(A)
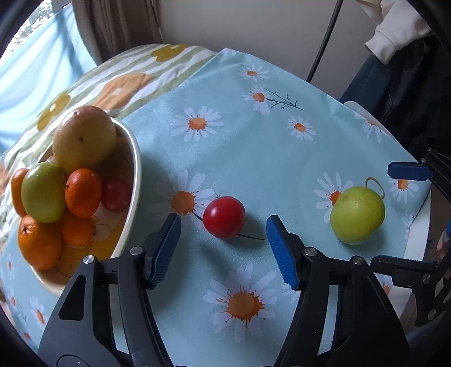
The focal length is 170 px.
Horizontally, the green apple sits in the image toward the right.
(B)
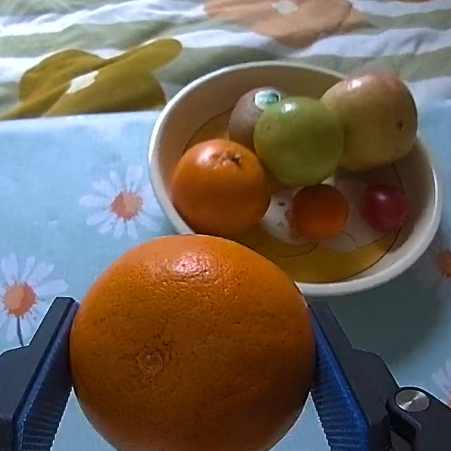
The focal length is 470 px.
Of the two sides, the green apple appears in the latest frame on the right.
